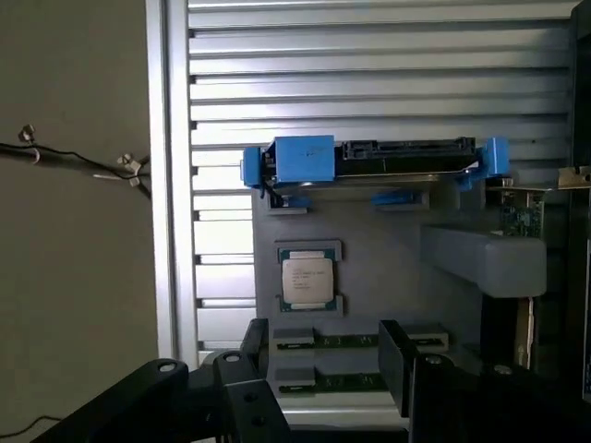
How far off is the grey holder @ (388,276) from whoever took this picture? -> 30.8cm
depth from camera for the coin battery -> not visible
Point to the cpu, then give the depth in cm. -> (307,278), 29.5cm
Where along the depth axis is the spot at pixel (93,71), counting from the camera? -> 112.5cm
